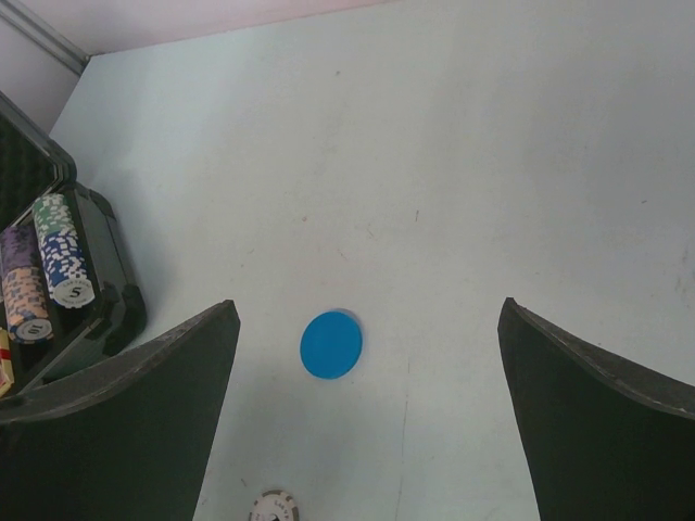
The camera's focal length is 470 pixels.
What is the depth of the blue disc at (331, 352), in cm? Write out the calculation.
True size ~ 4.9 cm
Opposite edges: (331, 312), (331, 378)
Size in pixels = 378 - 312 = 66 px
Depth = focal length * true size / size in pixels = 470 * 4.9 / 66 = 34.9 cm
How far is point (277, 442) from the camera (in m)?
0.34
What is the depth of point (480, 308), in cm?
31.2
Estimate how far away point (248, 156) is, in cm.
47.5
